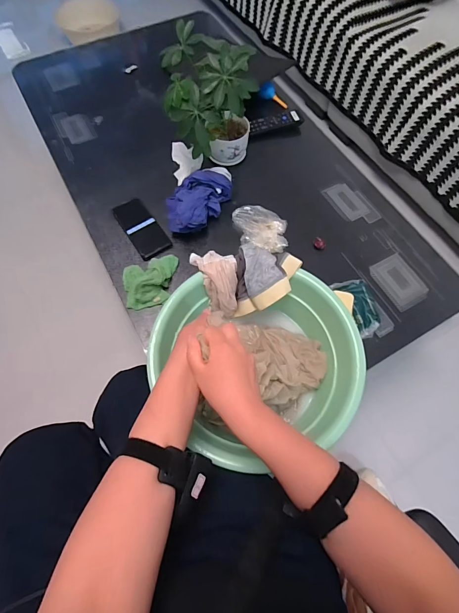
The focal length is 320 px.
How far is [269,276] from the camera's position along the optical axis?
57.3 centimetres

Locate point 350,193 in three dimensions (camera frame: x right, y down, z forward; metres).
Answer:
(0.306, -0.285, 0.818)

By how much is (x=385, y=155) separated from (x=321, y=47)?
51.0 centimetres

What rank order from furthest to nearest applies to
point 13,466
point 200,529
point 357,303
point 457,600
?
1. point 357,303
2. point 13,466
3. point 200,529
4. point 457,600

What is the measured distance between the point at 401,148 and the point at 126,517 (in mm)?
1379

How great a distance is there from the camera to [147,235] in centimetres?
76.2

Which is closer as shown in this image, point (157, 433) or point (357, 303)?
point (157, 433)

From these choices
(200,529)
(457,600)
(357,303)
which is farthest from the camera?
(357,303)

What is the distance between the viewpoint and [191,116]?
2.117 feet

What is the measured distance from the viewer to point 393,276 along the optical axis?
0.74 metres

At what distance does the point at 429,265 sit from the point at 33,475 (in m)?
0.90

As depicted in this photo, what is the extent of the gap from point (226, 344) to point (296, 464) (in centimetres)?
14.7

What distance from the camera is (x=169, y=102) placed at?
651 millimetres

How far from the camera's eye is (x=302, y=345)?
62.3 centimetres

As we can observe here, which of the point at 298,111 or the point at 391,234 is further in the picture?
the point at 298,111

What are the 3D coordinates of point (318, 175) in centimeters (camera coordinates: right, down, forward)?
(23.2, -34.3, 84.7)

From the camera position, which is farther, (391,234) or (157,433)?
(391,234)

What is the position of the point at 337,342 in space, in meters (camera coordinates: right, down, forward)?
(0.190, 0.063, 0.572)

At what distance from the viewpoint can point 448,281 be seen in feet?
2.38

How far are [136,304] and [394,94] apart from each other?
1.16m

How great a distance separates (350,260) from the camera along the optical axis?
765 mm

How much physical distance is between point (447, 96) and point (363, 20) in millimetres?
461

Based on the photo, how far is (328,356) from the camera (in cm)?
58.8
